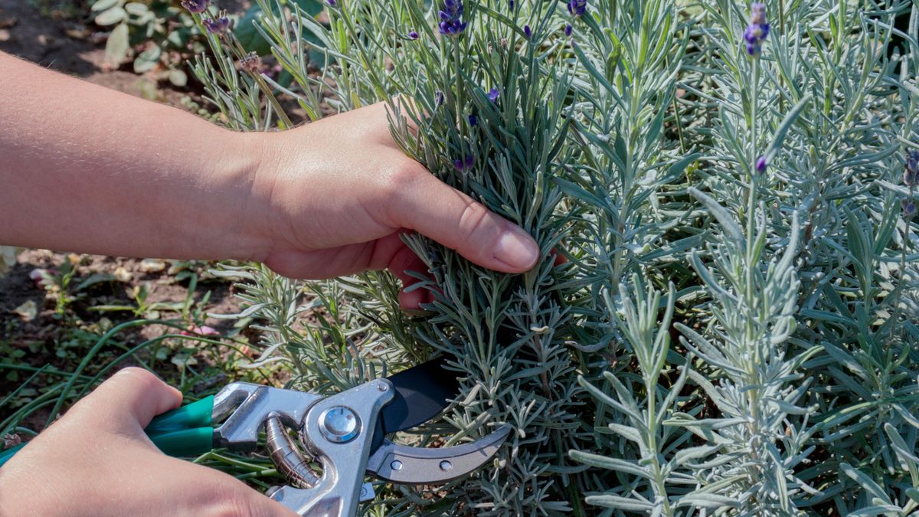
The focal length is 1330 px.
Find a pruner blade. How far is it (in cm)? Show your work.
Location: (433, 459)
Opposite edges: (367, 470), (502, 443)
Apparent size = √((502 − 367)² + (470 − 443)²) = 138 px
Actual size ≈ 6.1 cm
Depth = focal length × actual size / apparent size = 1330 × 6.1 / 138 = 58.8 cm
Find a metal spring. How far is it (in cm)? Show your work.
Location: (288, 456)
Opposite edges: (266, 420), (309, 488)
Apparent size = √((309 − 266)² + (488 − 420)²) = 80 px
Actual size ≈ 3.6 cm
Depth = focal length × actual size / apparent size = 1330 × 3.6 / 80 = 59.9 cm
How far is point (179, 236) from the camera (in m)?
0.664
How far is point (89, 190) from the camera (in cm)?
65.4
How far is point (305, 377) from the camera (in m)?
0.691
